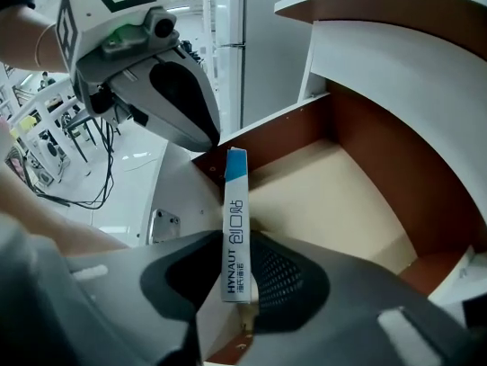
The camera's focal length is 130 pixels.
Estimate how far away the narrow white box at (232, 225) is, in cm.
10.5
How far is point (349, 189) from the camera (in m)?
0.187
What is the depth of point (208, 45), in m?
1.405
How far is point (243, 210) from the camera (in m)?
0.112
